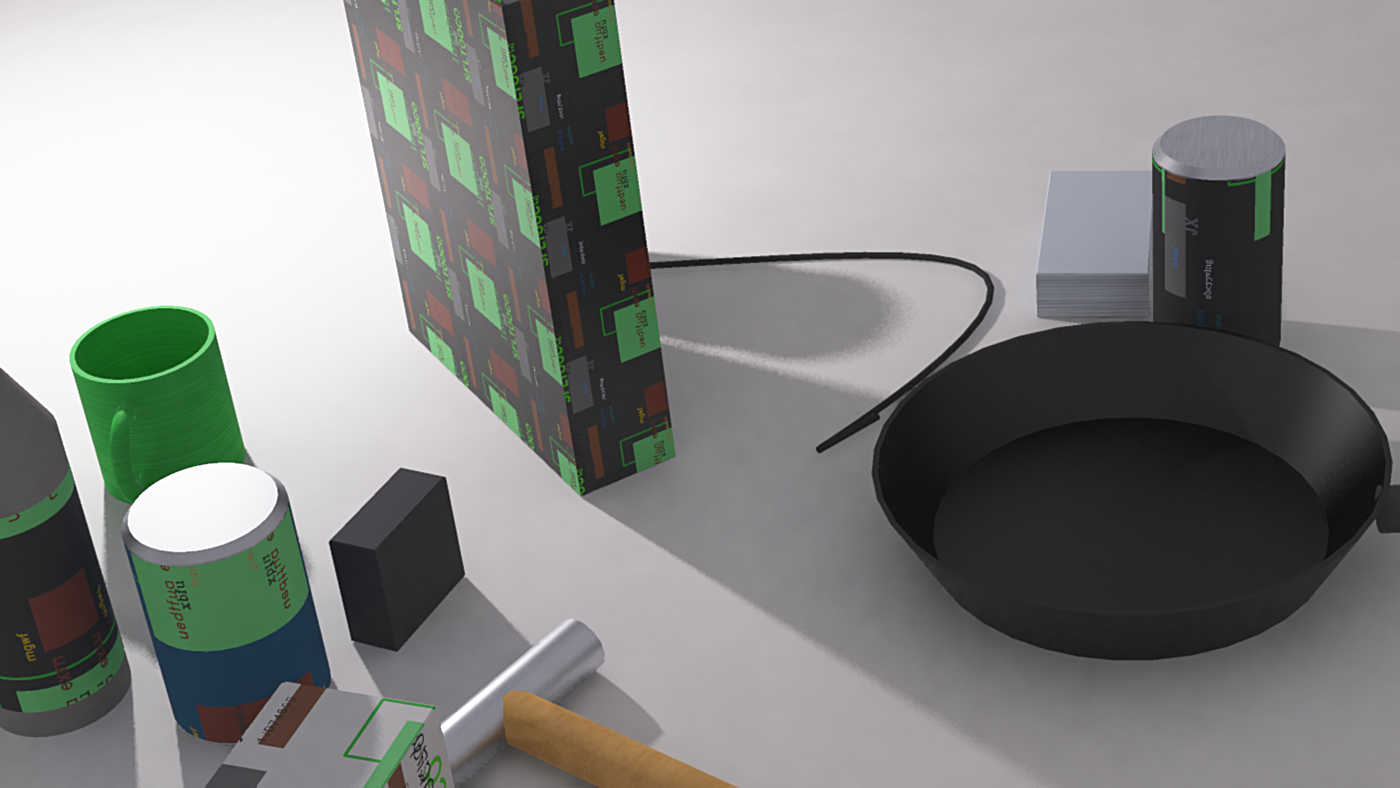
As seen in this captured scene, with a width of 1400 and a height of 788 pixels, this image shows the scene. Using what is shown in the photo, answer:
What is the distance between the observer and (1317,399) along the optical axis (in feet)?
3.922

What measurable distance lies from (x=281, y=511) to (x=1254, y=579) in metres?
0.443

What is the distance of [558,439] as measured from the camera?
1.249 m

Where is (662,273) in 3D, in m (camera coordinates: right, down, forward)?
(-0.022, -0.070, 1.434)

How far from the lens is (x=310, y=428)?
1.333 m

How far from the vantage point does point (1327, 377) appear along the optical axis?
3.912ft

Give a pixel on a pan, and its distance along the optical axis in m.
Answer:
[1133,485], 1.203 m

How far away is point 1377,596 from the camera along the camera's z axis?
1.119 m

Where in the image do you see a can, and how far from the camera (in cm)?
(1219, 225), 123.0 cm

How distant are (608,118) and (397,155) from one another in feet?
0.625

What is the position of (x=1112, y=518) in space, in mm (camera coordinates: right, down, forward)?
(198, 60, 1183)

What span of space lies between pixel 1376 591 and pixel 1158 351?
0.604 feet

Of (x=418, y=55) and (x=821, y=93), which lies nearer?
(x=418, y=55)

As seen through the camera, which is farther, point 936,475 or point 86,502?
point 86,502

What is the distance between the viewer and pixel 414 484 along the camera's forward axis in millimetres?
1170

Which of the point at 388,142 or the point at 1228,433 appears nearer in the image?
the point at 1228,433

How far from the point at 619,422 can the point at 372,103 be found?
22.8 cm

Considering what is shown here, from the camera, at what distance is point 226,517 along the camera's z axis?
1.075 meters

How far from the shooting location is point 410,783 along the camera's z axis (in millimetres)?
1005
